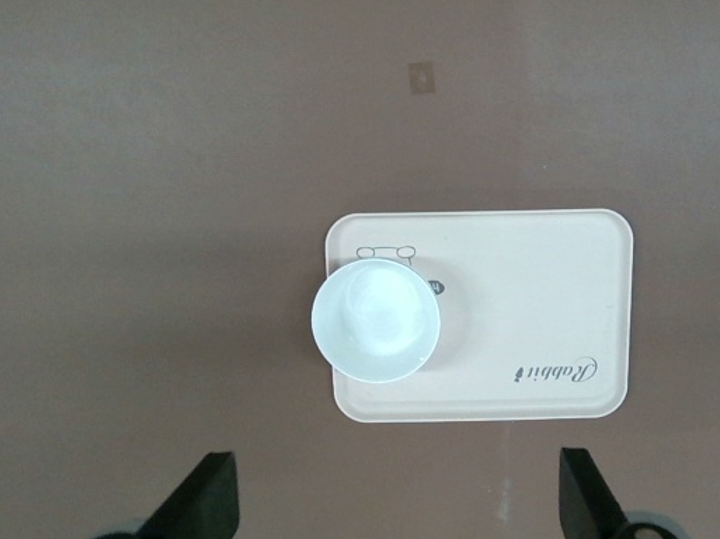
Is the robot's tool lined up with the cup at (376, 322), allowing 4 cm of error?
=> No.
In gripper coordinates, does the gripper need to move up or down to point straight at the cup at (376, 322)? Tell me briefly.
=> Go down.
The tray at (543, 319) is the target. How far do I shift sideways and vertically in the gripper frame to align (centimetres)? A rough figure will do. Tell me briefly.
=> Go 12 cm to the right and 4 cm down.
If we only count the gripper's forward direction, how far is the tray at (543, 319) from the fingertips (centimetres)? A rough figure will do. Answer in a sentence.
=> Moving straight along its axis, the tool tip reaches the level of the tray at (543, 319) after 39 cm.
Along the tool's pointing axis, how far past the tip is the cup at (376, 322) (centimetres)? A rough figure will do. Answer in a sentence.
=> Projected onto the approach axis, the distance from the fingertips to the cup at (376, 322) comes to 38 cm.
